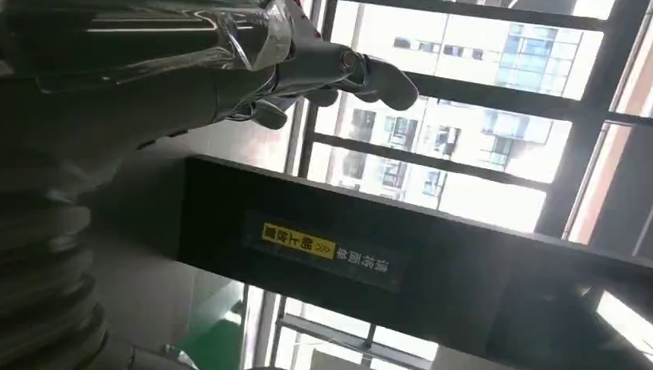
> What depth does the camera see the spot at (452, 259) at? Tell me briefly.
36.7 centimetres or so.
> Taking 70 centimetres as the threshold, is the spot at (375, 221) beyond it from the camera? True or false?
False
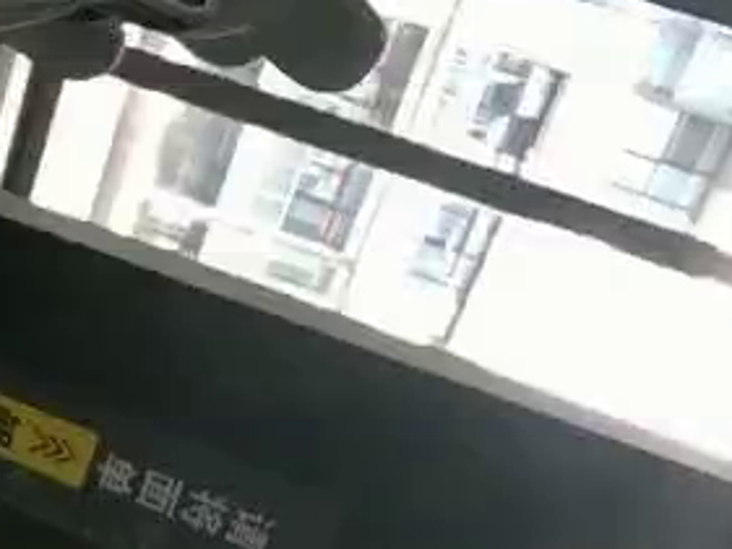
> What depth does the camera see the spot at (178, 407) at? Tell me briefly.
37.3 centimetres or so.
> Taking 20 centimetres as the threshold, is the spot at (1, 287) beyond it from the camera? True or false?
True
